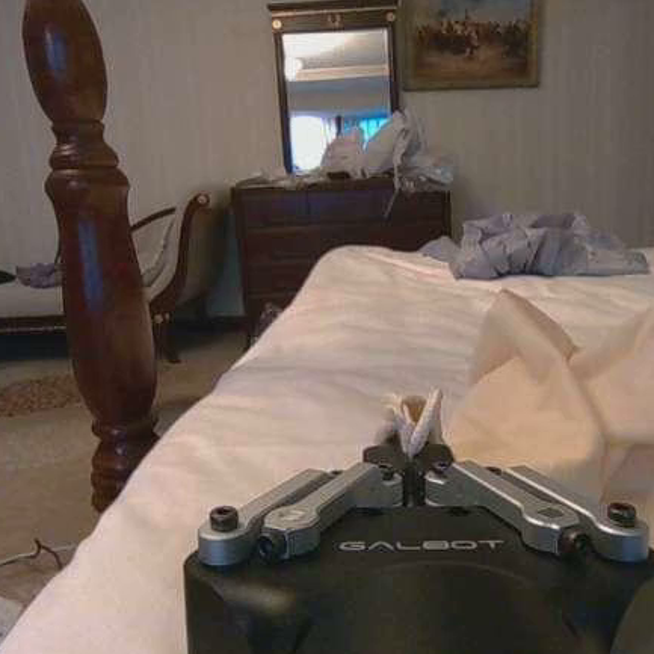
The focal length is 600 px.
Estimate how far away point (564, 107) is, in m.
3.387
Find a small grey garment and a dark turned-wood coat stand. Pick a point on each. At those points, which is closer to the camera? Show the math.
Small grey garment: pixel (541, 243), depth ≈ 117.1 cm
Dark turned-wood coat stand: pixel (104, 304), depth ≈ 68.7 cm
Comparison: 68.7 < 117.1
Closer: dark turned-wood coat stand
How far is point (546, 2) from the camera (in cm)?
327.9
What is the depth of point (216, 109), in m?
3.389
